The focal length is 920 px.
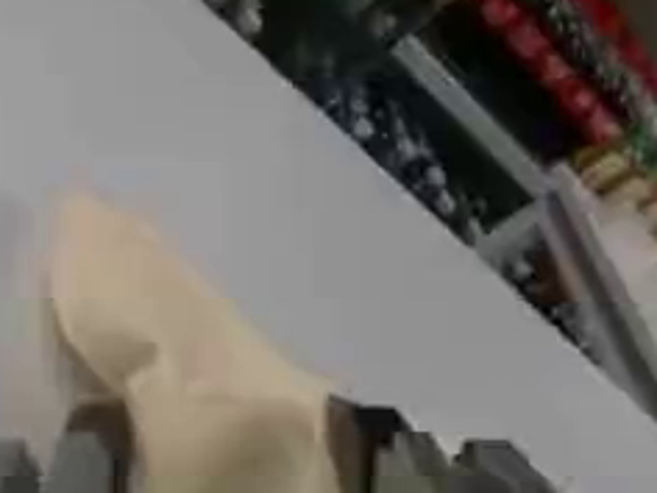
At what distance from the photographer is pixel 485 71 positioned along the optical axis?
150.5cm

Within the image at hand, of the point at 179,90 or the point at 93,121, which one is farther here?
the point at 179,90

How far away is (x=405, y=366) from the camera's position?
0.458m

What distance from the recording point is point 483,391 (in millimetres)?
529

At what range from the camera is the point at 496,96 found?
153.4 centimetres

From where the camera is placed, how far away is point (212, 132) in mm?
434

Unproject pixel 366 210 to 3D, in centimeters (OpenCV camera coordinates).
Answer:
(1.9, -2.2, 54.9)

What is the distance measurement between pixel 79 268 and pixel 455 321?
1.044 feet

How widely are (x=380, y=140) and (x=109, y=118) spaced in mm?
1211

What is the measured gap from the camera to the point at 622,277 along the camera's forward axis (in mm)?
1222

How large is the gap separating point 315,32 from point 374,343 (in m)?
0.955

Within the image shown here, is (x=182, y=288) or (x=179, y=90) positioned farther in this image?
(x=179, y=90)

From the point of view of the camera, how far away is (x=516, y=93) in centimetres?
153.1

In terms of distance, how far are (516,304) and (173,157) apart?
1.219 ft

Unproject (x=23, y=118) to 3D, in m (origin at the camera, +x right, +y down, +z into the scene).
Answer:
(-0.106, -0.044, 0.307)

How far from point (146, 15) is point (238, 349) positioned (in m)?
0.207

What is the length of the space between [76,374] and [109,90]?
15.5 centimetres

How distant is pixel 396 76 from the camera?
1.627 metres

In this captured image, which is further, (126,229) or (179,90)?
(179,90)

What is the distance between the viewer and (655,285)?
1389mm

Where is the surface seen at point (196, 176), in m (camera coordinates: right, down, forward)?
(-0.058, -0.030, 0.392)
